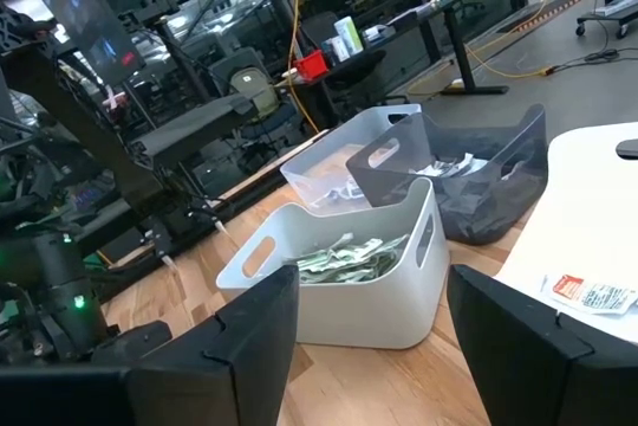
1. Horizontal centring check: should the dark bin at column 486, row 197 move left or right, with the camera held still?
left
2. What horizontal direction, left or right, takes the white bin at column 373, row 314 to the dark bin at column 486, row 197 in this picture?
right
3. Toward the dark bin at column 486, row 197 in the image: is the white bin at column 373, row 314 moved up or down?
up
4. would the gripper's fingertips end up beyond the white bin at column 373, row 314 after going 6.9 centimeters forward? Reply YES or NO.
NO
